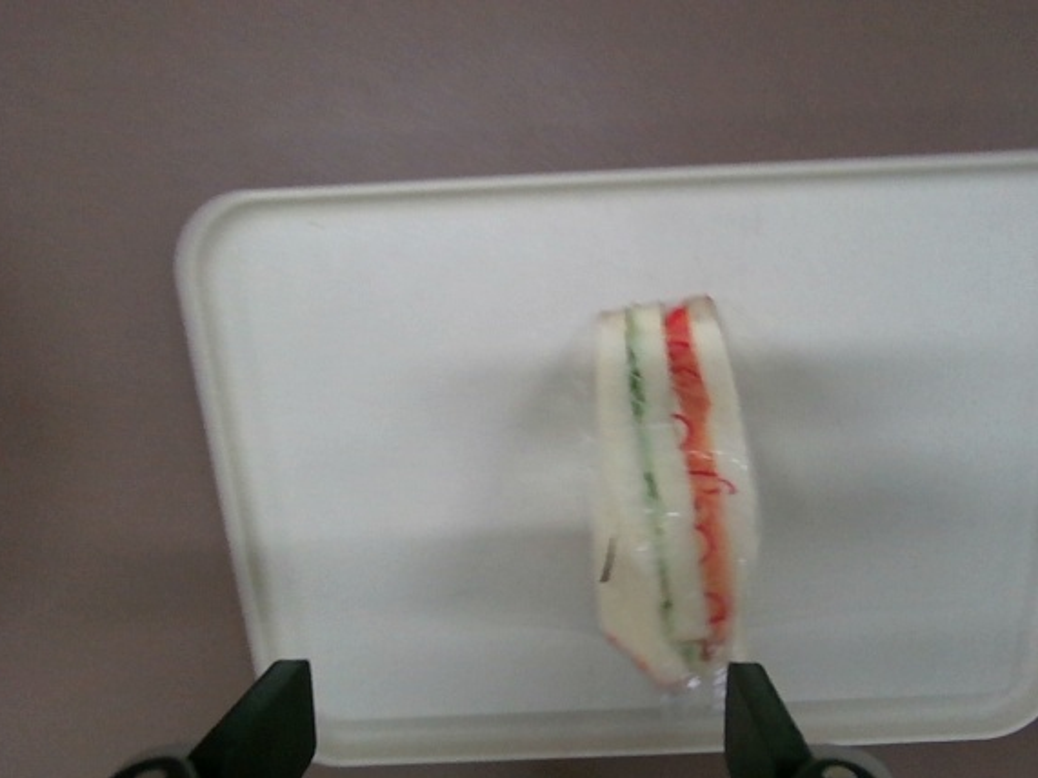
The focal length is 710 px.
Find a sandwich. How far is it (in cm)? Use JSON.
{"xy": [669, 491], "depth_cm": 23.8}
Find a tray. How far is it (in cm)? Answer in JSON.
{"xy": [355, 364], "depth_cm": 30.1}
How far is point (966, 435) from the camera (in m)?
0.309
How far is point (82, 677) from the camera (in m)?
0.345
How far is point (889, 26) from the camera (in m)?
0.267
